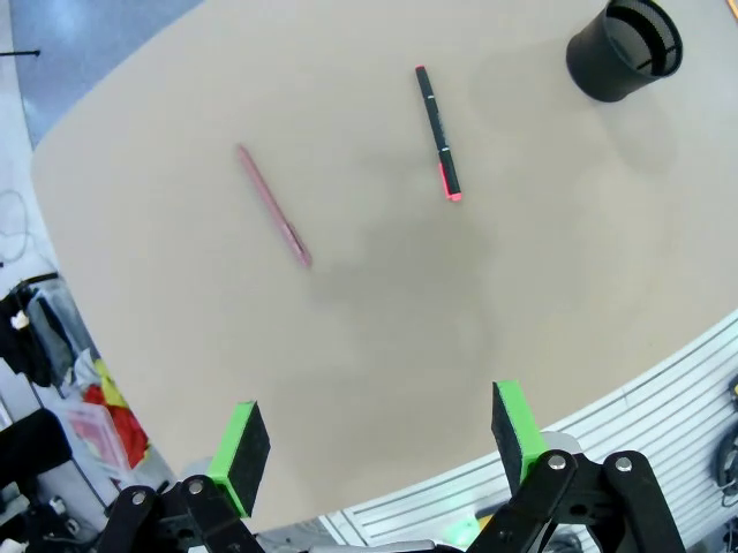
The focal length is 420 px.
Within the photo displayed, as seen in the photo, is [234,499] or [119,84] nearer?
[234,499]

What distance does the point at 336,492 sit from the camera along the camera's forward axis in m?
0.459

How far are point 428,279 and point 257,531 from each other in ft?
1.331

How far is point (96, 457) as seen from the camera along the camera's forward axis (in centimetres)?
146.7

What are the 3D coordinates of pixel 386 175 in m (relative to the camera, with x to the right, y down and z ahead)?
(0.015, -0.104, 0.392)

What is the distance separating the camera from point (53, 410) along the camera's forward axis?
146.6cm

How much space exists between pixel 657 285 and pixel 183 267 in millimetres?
520

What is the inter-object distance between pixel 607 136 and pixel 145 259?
1.694 feet

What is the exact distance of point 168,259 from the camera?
0.426 m

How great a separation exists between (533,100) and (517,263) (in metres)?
0.164

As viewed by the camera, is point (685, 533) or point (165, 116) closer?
point (165, 116)

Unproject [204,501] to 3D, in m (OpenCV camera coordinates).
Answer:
(-0.040, 0.052, 0.086)

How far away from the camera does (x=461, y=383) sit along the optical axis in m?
0.422

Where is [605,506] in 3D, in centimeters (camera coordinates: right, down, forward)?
(5.9, 5.5, 8.3)

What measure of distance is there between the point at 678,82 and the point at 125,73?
25.23 inches

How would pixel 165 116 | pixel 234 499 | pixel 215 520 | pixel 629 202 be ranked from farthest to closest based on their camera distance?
pixel 165 116 > pixel 629 202 > pixel 234 499 > pixel 215 520

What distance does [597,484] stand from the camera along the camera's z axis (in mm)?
87

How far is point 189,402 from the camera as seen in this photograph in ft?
1.490

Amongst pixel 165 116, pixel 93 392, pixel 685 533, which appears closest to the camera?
pixel 165 116

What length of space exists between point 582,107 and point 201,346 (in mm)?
481

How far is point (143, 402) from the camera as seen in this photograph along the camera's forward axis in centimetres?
46.2

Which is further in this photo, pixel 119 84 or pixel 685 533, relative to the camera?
pixel 685 533

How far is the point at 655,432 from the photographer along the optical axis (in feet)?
1.824
